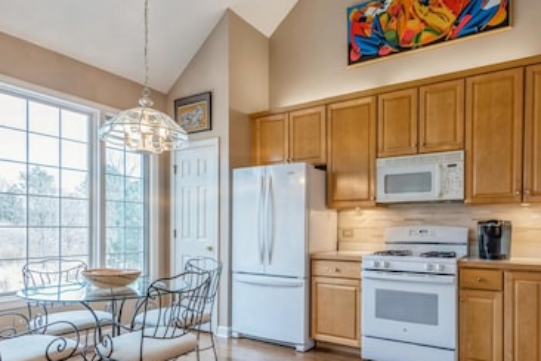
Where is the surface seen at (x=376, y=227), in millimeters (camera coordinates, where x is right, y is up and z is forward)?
(1089, -486, 3842)

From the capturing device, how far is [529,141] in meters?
2.85

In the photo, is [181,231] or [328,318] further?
[181,231]

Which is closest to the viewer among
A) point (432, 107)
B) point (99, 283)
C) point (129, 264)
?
point (99, 283)

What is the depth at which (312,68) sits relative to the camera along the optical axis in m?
4.54

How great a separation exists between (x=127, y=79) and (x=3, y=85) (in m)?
1.23

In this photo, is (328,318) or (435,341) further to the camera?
(328,318)

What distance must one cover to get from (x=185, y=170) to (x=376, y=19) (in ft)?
8.54

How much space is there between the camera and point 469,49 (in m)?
3.55

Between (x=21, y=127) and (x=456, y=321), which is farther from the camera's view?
(x=21, y=127)

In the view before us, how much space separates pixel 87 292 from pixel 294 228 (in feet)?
5.97

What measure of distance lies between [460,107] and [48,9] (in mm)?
3584

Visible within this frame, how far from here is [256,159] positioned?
4427mm

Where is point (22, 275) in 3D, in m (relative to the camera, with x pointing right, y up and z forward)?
(-2.11, -0.84, 3.47)

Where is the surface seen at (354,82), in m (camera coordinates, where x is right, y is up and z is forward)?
(0.91, 1.02, 4.20)

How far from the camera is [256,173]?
3.96 meters

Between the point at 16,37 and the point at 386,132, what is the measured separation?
10.9ft

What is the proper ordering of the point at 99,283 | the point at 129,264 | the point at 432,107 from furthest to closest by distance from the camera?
the point at 129,264 → the point at 432,107 → the point at 99,283

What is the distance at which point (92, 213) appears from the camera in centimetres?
414

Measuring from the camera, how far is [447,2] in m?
3.70

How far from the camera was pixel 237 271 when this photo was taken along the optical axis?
13.2 feet

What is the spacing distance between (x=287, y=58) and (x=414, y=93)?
1.80 meters

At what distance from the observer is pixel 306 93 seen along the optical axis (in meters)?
4.52
